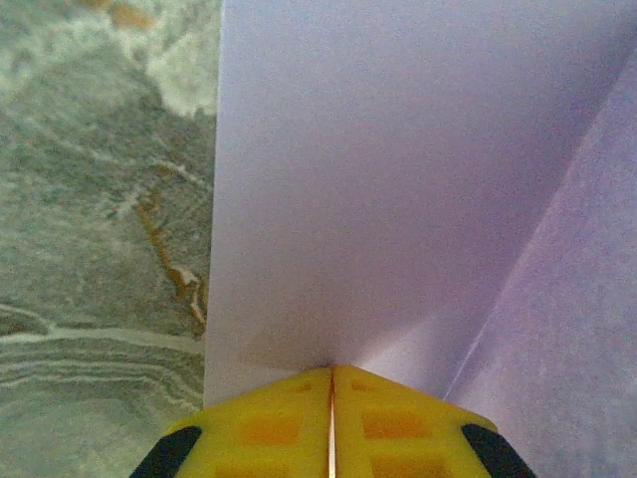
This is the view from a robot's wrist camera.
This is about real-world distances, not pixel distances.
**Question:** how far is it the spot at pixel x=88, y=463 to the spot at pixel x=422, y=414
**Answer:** Between the spot at pixel x=88, y=463 and the spot at pixel x=422, y=414, the distance is 0.056 m.

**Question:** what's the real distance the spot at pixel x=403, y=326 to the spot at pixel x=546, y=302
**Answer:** The direct distance between the spot at pixel x=403, y=326 and the spot at pixel x=546, y=302 works out to 0.029 m.

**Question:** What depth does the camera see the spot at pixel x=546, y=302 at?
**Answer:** Along the camera's viewing axis, the spot at pixel x=546, y=302 is 0.077 m out.

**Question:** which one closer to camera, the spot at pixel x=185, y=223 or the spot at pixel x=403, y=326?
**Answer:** Looking at the spot at pixel x=185, y=223 and the spot at pixel x=403, y=326, the camera sits closer to the spot at pixel x=185, y=223.

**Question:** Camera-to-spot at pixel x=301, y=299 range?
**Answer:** From where the picture was taken, the spot at pixel x=301, y=299 is about 0.067 m away.

